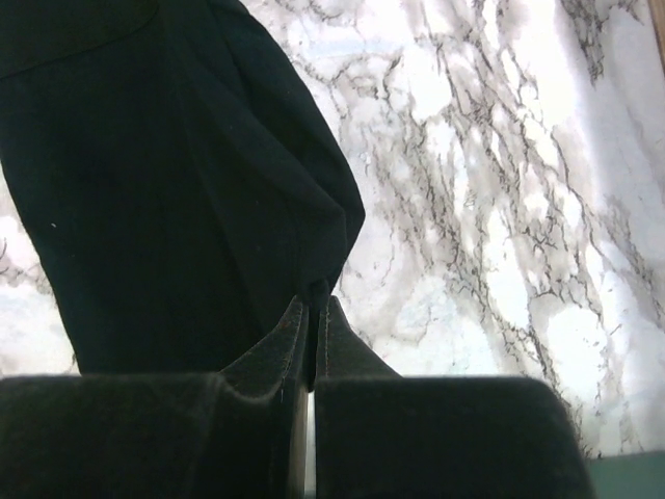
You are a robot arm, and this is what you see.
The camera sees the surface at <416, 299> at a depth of 23.7 cm.
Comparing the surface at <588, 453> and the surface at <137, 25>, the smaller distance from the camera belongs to the surface at <137, 25>.
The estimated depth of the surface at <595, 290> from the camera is 26.3 cm.
